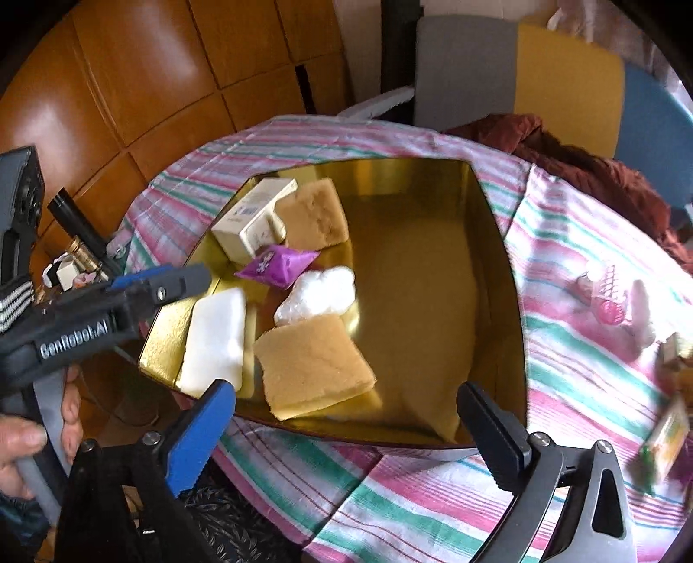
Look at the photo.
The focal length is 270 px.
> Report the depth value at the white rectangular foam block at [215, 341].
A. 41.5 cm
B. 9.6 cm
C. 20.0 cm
C
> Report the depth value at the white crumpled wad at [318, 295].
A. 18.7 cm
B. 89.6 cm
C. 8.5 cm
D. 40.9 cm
A
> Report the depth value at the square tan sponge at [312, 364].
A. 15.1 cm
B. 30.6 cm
A
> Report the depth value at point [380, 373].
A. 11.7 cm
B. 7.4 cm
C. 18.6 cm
C
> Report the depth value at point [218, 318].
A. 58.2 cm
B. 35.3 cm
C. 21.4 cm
C
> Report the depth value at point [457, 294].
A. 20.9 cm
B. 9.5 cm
A
